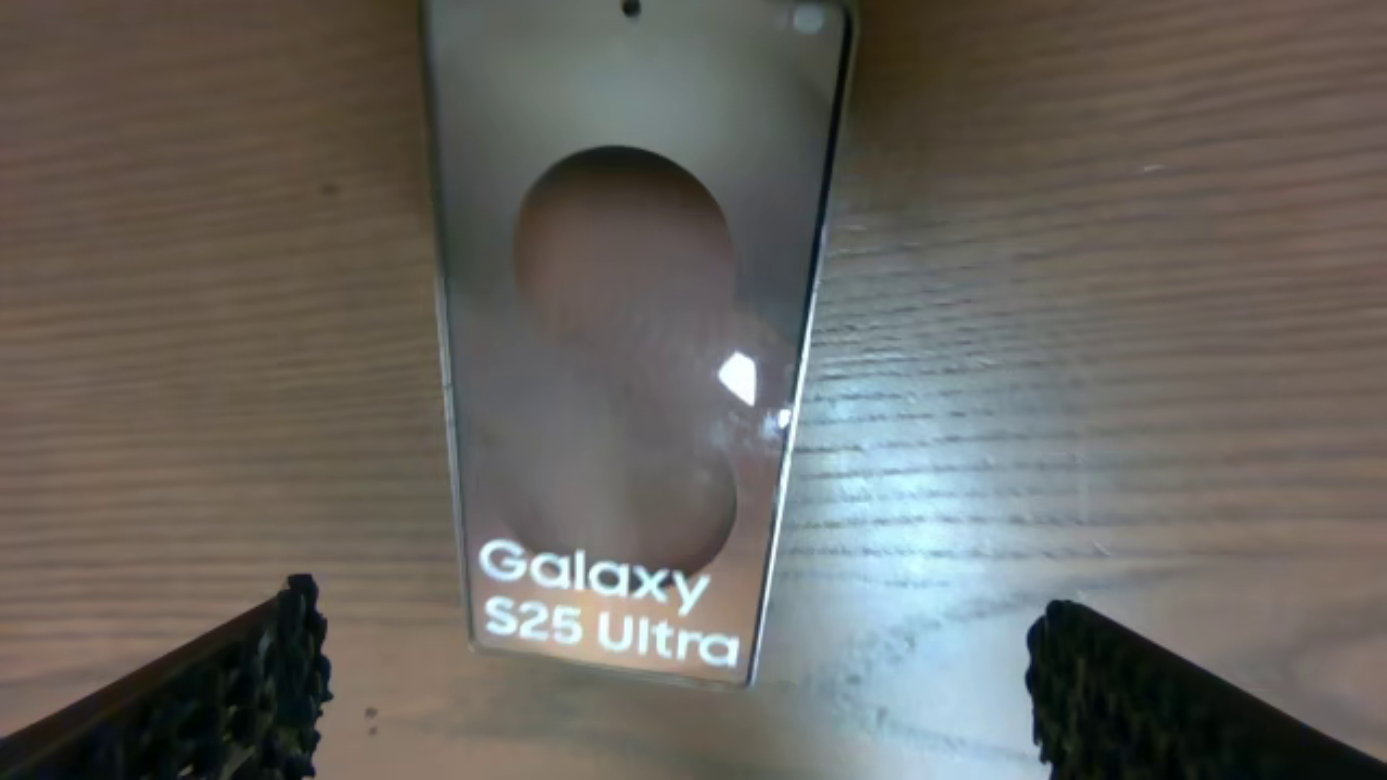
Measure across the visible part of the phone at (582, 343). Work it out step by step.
True size ≈ 7.7 cm
Endpoints: (443, 343), (807, 343)
Size in the image = 807 - 443 = 364 px
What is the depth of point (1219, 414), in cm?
15.3
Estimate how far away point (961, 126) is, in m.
0.132
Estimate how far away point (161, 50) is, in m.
0.137
